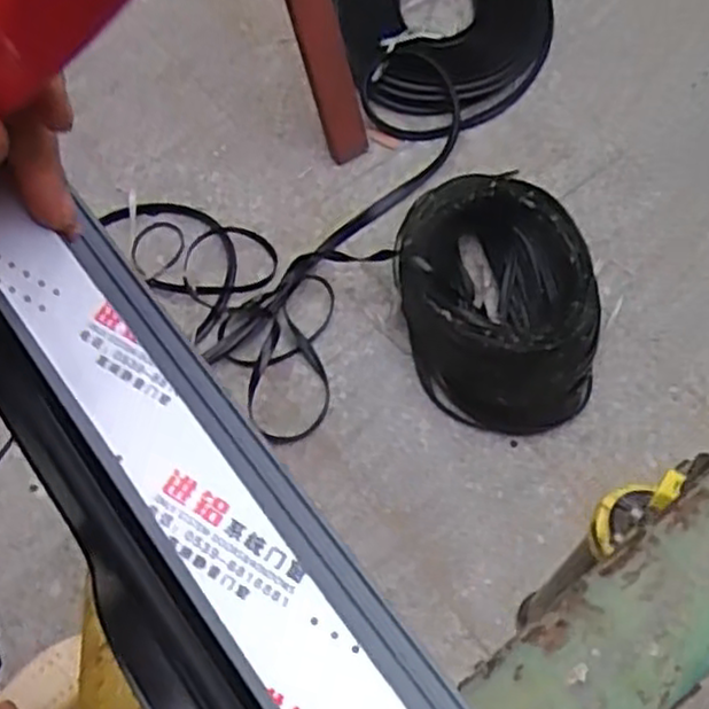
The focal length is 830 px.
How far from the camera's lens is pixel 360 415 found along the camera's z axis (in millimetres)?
1464

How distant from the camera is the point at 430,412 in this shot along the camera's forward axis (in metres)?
1.463

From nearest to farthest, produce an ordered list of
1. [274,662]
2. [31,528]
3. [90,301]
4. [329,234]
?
[274,662], [90,301], [31,528], [329,234]

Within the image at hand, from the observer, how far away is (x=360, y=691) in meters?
0.208

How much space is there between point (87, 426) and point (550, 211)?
1.345 meters

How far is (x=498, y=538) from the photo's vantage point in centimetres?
138.1

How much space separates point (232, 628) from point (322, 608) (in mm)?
24

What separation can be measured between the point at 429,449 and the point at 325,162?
66.0 centimetres

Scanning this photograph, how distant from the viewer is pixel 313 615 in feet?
0.710

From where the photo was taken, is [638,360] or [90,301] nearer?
[90,301]

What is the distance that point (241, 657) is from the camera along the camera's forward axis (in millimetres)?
211

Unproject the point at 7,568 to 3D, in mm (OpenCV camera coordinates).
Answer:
(-574, 354, 1355)

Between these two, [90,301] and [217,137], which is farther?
[217,137]

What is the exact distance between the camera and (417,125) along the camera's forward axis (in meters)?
1.692

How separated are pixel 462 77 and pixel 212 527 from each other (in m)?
1.558

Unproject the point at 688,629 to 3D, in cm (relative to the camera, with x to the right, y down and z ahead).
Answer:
(11.3, 9.3, 28.9)

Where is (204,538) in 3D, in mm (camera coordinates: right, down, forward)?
(-41, 50, 224)

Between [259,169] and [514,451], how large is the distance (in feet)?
2.613

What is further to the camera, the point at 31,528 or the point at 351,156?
the point at 351,156

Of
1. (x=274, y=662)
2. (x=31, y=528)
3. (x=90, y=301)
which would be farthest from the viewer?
(x=31, y=528)

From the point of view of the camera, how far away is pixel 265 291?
1555 mm

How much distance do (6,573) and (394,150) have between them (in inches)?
41.78

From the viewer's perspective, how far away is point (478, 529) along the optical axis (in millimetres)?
1392
